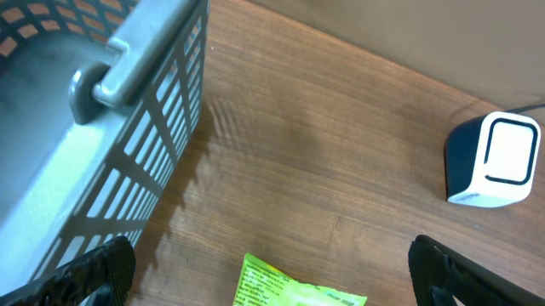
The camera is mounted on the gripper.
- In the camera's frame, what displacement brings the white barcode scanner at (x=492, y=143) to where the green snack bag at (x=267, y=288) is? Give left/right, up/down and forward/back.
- Left by 11.5 inches, down by 6.5 inches, back by 1.9 inches.
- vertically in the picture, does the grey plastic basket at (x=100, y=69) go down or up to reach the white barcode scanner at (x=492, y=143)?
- Down.
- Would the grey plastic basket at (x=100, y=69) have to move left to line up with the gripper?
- No.
